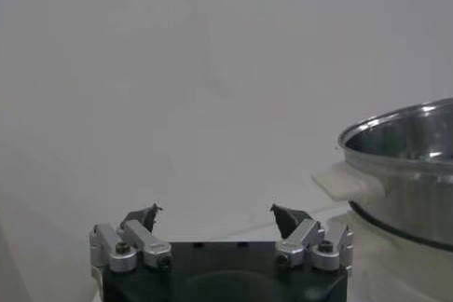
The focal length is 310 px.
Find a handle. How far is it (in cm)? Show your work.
Location: (348, 184)
Opposite edges: (314, 181), (380, 181)
Size in pixels = 380 - 314 = 66 px
Actual size ≈ 6.8 cm
Depth = focal length × actual size / size in pixels = 310 × 6.8 / 66 = 31.9 cm
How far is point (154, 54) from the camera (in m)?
0.62
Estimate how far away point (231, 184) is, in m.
0.68
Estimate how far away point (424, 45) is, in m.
0.63
